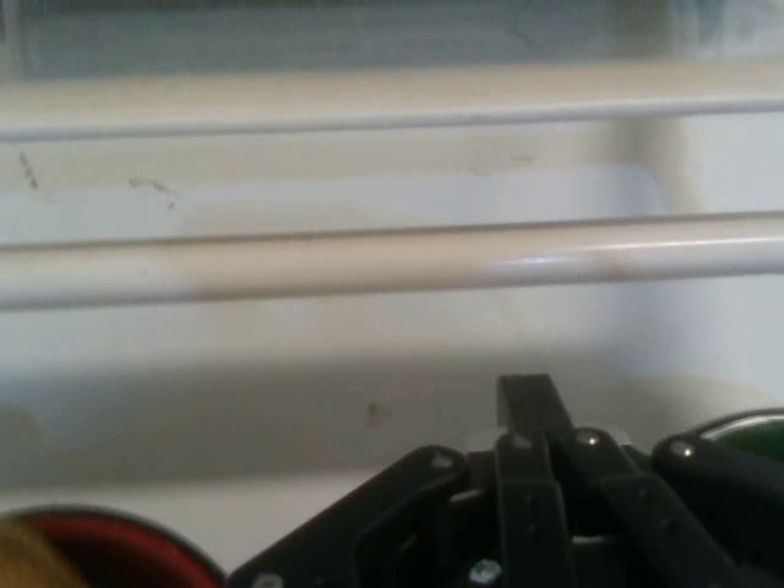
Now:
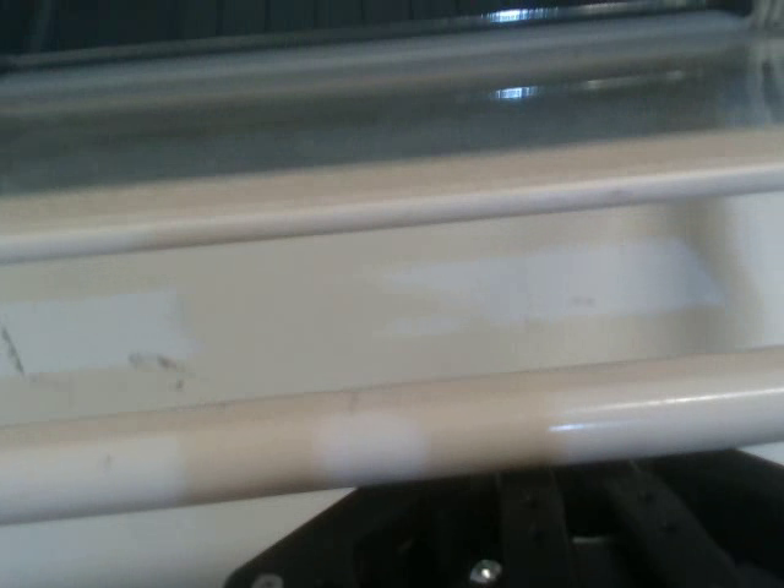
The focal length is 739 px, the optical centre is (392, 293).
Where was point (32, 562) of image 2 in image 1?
[40, 337]
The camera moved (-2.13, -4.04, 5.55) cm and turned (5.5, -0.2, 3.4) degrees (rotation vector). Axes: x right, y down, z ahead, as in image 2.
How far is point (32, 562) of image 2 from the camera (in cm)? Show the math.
Match in image 1: (40, 337)
Lens distortion: small
Corrected for the turn = (40, 337) rotated by (-5.5, 0.2, -3.4) degrees = (44, 430)
Disparity in y = 430 - 562 = -132 px
Pixels from centre = 430 - 293 = 137 px
Depth = (focal length × move down - pixels from centre × move ahead) / disparity = (739 × (-4.04) - 137 × 5.55) / (-132) = (-2985.56 - 760.35) / (-132) = -3745.91 / (-132) = 28.4 cm
